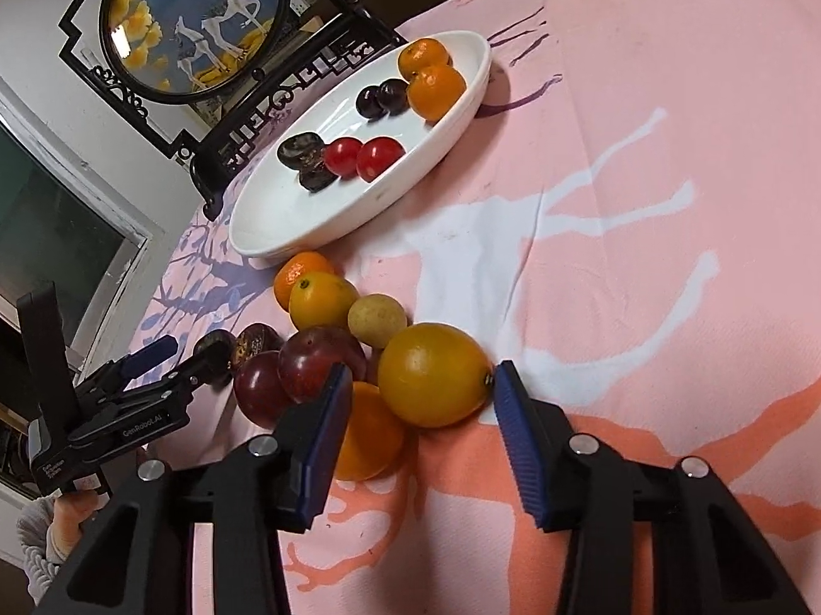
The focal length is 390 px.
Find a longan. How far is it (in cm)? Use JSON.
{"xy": [376, 320], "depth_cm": 16.0}
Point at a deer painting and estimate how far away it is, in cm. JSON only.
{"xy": [196, 2], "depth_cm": 37.8}
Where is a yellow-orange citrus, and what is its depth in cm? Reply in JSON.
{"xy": [433, 373], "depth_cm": 11.6}
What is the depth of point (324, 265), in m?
0.21
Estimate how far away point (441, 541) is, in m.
0.10
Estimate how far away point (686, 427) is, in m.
0.08
